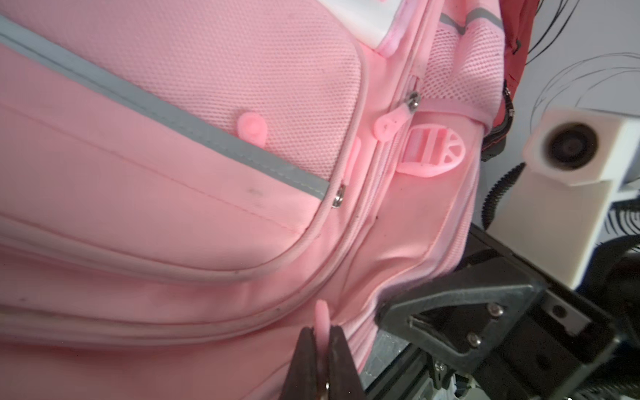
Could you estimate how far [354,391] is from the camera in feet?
0.208

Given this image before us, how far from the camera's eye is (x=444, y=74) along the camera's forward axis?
0.487ft

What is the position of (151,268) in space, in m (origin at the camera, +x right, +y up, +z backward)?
(-0.067, -0.025, -0.097)

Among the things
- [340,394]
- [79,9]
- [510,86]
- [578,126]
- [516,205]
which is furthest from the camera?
[510,86]

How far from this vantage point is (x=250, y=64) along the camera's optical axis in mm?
105

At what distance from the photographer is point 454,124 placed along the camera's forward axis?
14.8cm

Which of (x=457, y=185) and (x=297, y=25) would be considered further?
(x=457, y=185)

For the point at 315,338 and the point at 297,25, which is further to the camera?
the point at 297,25

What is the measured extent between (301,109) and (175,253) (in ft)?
0.265

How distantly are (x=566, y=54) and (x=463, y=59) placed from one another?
53.1 cm

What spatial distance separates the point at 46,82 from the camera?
3.27 inches

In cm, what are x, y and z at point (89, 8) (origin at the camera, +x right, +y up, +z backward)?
(-8.2, 6.4, -8.7)

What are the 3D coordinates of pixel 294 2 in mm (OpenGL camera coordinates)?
(-12, 86, -114)

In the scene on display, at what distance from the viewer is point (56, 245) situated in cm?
8.3

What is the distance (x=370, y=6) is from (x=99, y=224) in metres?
0.155

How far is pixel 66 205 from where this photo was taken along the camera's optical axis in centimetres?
8.4

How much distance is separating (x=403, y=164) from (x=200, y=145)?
4.33 inches

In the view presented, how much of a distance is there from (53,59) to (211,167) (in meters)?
0.058

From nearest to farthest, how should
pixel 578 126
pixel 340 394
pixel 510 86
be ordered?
pixel 340 394
pixel 578 126
pixel 510 86

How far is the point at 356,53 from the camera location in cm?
12.5

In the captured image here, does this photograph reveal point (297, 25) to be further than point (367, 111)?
No

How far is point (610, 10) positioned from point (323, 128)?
2.114ft

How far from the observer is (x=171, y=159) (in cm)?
9.8
